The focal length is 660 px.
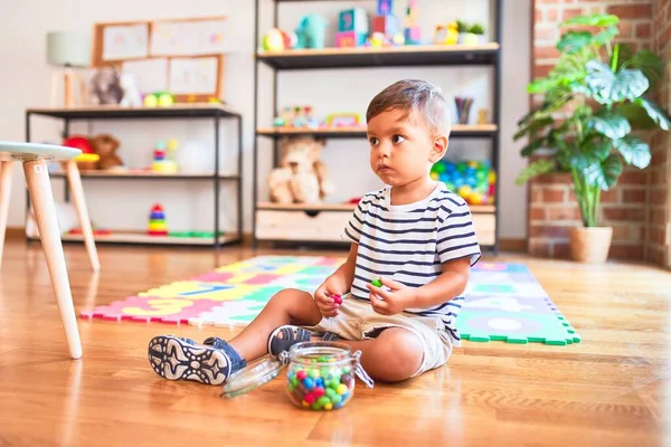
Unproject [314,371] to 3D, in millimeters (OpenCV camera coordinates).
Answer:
(-29, 206, 923)

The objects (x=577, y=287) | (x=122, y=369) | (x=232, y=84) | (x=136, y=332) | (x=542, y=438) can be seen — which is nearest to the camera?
(x=542, y=438)

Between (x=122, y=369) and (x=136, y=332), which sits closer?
(x=122, y=369)

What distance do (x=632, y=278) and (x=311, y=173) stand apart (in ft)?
5.30

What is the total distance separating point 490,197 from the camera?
10.5ft

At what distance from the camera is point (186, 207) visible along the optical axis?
380 centimetres

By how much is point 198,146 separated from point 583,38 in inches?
78.9

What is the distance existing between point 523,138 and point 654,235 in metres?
0.80

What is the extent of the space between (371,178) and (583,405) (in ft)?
8.75

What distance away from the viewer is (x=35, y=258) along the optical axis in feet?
9.25

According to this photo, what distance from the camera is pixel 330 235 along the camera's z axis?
3.31 metres

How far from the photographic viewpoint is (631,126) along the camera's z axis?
2.98 metres

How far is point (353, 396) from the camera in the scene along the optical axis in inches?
39.4

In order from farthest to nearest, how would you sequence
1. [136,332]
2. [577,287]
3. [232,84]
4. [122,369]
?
[232,84] > [577,287] > [136,332] > [122,369]

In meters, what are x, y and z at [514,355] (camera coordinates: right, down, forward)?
(0.34, 0.25, 1.26)

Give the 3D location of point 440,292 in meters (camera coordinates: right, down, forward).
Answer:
(0.17, 0.11, 1.09)

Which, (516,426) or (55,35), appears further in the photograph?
(55,35)

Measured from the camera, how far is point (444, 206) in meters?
1.13

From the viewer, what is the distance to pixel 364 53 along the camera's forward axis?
321 cm

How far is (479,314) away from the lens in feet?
5.38

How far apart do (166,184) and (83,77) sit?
795 mm

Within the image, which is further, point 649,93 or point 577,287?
point 649,93

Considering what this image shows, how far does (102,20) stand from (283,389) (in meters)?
3.45
